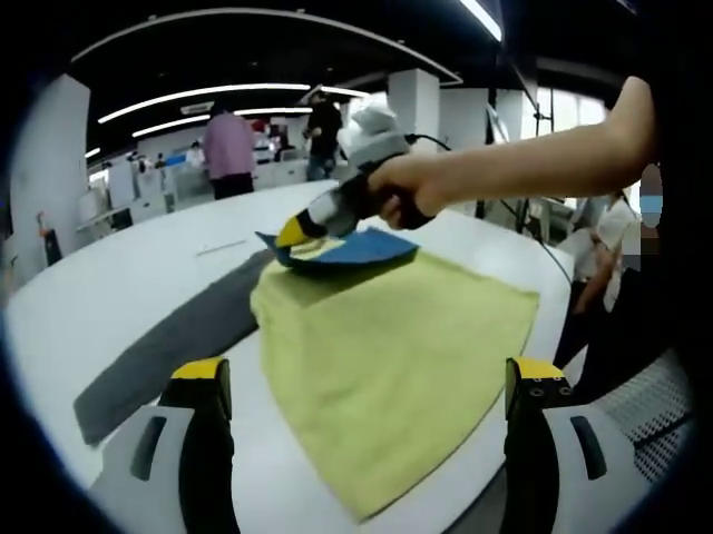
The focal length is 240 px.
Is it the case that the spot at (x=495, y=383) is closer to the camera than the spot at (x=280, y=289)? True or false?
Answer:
true
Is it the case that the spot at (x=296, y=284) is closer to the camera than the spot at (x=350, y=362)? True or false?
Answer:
false
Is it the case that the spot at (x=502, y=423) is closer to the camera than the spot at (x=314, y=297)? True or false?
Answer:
true
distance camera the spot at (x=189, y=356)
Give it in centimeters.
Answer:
18.9 cm or so.
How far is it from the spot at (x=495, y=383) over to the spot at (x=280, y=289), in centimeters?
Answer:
Around 28.4 cm, point to point.
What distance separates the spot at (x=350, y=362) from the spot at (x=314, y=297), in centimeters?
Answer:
It comes to 11.2 cm.
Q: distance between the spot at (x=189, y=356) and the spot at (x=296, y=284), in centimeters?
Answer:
Close to 17.8 cm.
